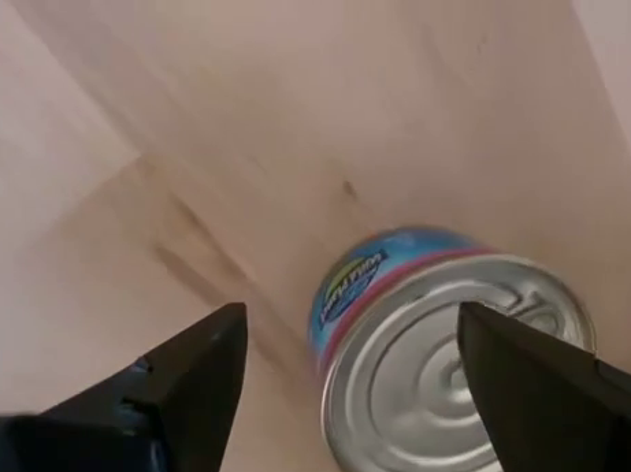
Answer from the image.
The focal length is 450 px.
To aim the arm at the tin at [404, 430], jog it fourteen millimetres right and forty-one millimetres down.
Measured from the camera, the tin is one hundred thirty-two millimetres away.
